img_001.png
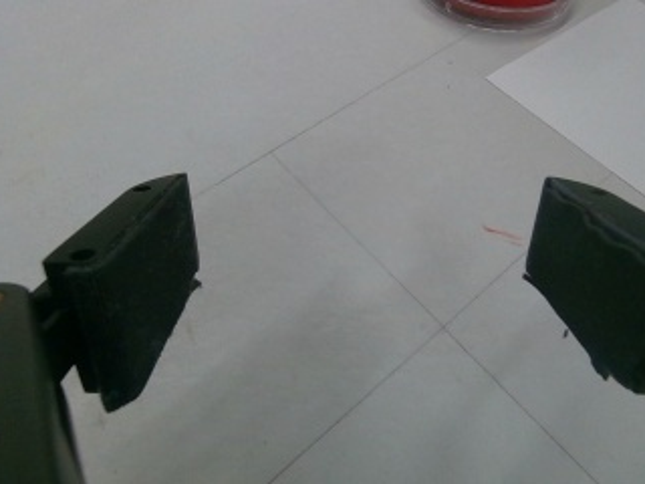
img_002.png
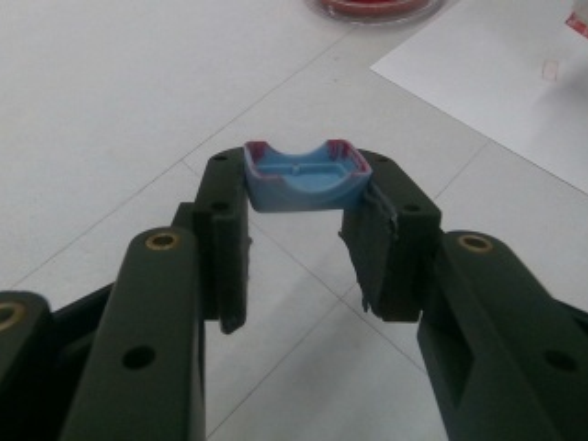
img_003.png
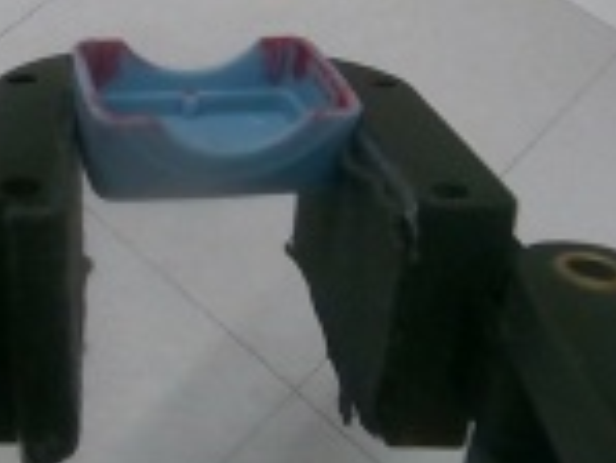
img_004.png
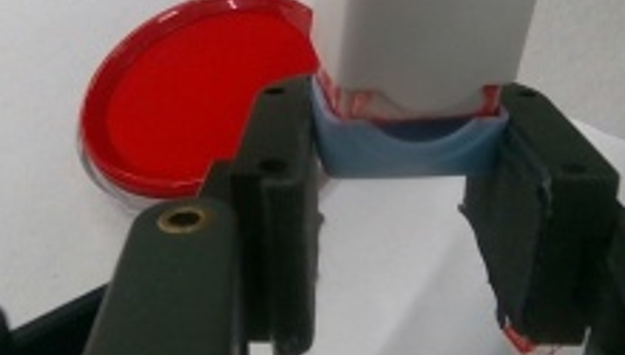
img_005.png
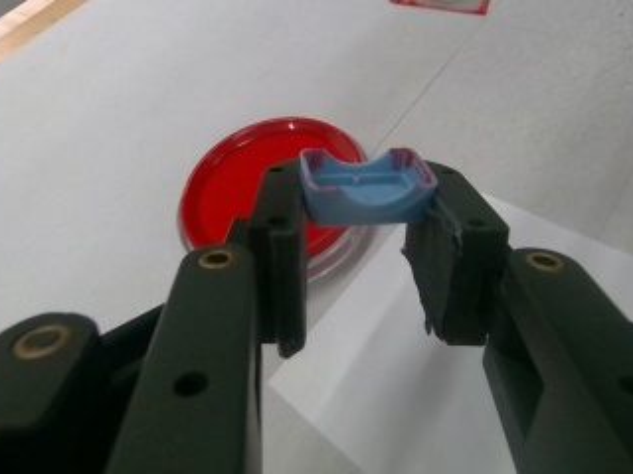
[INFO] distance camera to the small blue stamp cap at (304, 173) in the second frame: 10 cm
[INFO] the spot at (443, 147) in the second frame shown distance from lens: 17 cm
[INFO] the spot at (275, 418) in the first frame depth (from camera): 12 cm
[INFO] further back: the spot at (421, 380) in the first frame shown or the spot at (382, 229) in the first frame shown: the spot at (382, 229) in the first frame shown
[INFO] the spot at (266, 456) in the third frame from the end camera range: 13 cm
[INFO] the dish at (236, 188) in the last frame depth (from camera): 17 cm
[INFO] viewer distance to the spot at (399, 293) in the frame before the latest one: 14 cm
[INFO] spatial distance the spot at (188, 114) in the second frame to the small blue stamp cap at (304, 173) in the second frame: 10 cm
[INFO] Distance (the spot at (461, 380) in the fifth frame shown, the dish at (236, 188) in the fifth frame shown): 11 cm
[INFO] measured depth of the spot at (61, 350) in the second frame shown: 7 cm
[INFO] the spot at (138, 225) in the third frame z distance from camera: 15 cm
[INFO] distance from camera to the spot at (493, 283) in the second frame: 7 cm
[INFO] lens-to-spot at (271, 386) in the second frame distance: 12 cm
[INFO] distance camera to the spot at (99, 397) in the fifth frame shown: 6 cm
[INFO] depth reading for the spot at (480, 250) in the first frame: 15 cm
